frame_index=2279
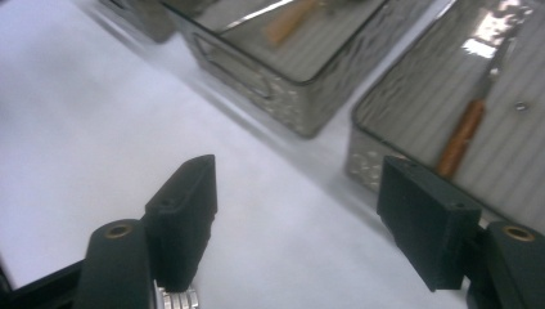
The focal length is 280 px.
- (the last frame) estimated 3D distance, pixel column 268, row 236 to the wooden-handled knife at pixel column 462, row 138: 0.16 m
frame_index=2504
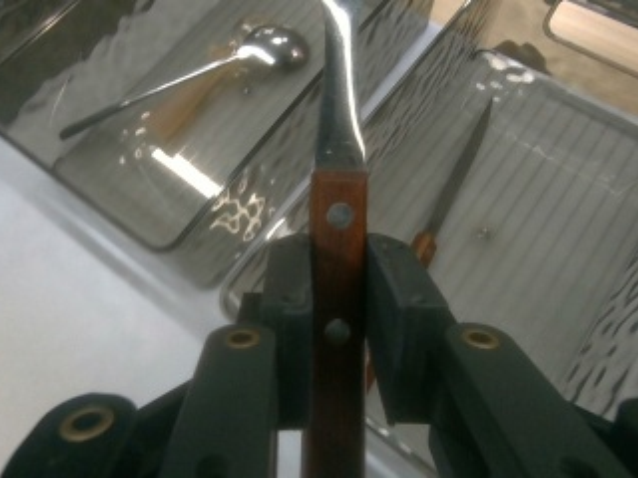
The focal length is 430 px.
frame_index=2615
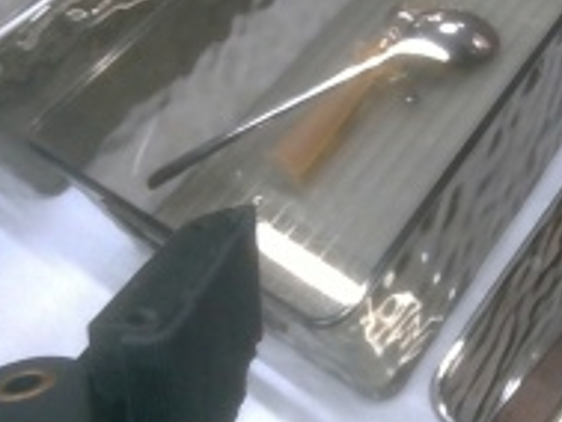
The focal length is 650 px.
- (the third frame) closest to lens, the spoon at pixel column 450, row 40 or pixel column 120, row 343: pixel column 120, row 343
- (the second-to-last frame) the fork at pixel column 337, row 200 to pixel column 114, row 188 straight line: 0.24 m
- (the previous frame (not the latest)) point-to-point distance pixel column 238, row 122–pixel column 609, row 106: 0.25 m
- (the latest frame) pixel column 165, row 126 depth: 0.30 m
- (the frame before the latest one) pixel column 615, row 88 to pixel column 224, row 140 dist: 0.25 m
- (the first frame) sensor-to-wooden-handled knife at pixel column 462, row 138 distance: 0.21 m
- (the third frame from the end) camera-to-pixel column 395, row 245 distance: 0.19 m
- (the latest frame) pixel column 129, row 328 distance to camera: 0.07 m
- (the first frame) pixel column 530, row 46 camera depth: 0.24 m
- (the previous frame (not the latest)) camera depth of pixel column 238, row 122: 0.30 m
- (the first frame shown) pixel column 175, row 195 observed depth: 0.07 m
